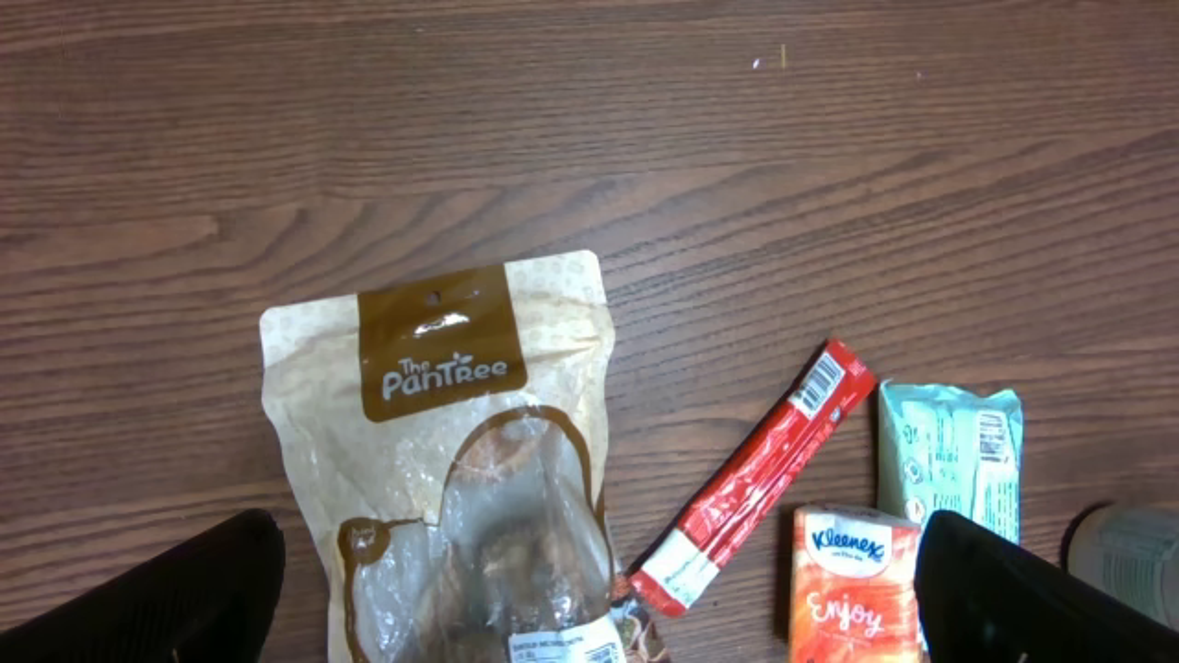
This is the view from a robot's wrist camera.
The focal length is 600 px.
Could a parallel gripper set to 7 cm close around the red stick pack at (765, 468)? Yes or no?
Yes
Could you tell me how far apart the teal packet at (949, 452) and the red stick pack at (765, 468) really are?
My estimate is 9.3 cm.
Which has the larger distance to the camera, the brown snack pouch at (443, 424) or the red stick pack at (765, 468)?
It would be the red stick pack.
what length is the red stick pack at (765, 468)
close to 16.0 cm
